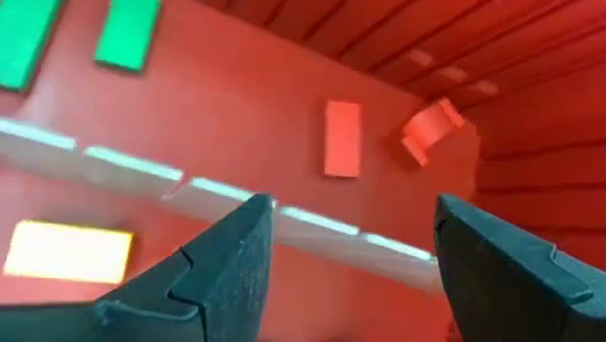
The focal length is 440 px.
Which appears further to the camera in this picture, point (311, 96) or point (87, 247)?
point (311, 96)

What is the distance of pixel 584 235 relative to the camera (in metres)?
0.284

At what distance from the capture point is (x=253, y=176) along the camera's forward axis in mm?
340

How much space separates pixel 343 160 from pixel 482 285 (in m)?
0.272

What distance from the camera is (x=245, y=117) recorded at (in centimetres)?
34.1

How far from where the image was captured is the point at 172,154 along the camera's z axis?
32.2 centimetres

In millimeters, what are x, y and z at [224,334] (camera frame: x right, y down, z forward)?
(-12, 25, 70)

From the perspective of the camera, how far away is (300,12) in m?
0.311

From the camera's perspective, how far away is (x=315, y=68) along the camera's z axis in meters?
0.363

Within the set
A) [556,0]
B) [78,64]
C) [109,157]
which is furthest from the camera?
[78,64]

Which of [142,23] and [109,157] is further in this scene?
[142,23]

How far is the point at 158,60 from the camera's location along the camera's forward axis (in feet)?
1.057

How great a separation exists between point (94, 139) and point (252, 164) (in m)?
0.110

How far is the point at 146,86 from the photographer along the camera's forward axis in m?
0.318

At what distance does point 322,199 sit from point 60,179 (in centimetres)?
18.5

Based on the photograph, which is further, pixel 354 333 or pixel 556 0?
pixel 354 333

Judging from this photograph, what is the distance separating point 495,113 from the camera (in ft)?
1.230

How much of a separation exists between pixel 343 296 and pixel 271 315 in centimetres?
5.9

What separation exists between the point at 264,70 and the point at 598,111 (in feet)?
0.794

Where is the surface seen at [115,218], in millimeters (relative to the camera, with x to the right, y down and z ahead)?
(-126, 32, 306)

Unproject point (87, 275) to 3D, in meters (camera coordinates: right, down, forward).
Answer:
(-0.128, 0.062, 0.273)

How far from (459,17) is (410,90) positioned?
0.393ft

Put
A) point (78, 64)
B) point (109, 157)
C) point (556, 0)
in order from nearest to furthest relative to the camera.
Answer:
point (109, 157) < point (556, 0) < point (78, 64)
